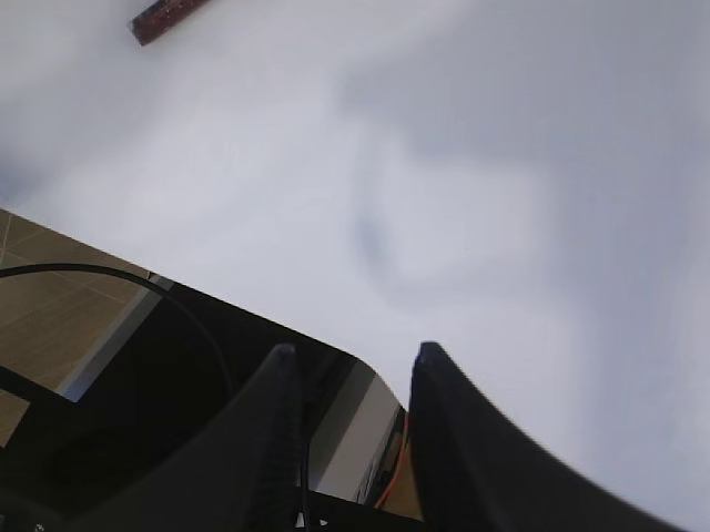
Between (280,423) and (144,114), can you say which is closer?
(280,423)

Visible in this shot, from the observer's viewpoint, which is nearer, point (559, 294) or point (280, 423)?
point (280, 423)

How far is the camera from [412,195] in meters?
0.302

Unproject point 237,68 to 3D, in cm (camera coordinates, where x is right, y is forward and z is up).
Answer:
(-6.7, 30.8, 9.9)

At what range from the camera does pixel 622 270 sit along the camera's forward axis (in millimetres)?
288

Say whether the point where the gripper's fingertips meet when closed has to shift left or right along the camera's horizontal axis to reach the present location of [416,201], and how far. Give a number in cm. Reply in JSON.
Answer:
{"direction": "right", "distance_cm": 3.4}

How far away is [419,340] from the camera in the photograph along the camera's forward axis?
12.40 inches

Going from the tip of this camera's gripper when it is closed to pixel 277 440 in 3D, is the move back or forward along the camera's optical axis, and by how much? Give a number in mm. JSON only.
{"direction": "back", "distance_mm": 31}

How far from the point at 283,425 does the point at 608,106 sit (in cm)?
25.0

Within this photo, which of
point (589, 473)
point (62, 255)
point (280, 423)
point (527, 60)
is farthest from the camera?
point (62, 255)

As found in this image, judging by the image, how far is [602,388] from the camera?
11.81 inches

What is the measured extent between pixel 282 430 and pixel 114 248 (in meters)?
0.286

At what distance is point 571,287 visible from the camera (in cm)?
29.4

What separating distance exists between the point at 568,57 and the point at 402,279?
14.4 centimetres

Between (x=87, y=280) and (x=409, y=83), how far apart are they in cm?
115.3

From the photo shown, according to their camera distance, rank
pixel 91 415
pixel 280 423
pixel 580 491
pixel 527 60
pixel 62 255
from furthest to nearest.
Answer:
pixel 62 255 > pixel 91 415 > pixel 527 60 > pixel 280 423 > pixel 580 491

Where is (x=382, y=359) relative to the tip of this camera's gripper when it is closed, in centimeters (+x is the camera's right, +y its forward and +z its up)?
(1.6, 20.0, -4.3)

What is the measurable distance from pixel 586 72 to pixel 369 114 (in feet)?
0.366

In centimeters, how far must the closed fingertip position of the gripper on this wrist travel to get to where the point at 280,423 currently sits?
3.2

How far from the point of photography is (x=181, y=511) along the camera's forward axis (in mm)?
63

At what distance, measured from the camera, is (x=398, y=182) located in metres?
0.302

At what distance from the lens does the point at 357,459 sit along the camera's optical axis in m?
0.720

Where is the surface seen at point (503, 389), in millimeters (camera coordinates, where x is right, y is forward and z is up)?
(83, 310, -83)

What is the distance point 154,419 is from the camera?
60.5 centimetres

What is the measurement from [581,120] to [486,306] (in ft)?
0.360

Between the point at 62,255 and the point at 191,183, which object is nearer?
the point at 191,183

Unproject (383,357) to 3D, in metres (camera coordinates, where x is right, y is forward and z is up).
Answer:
(0.015, 0.321, -0.067)
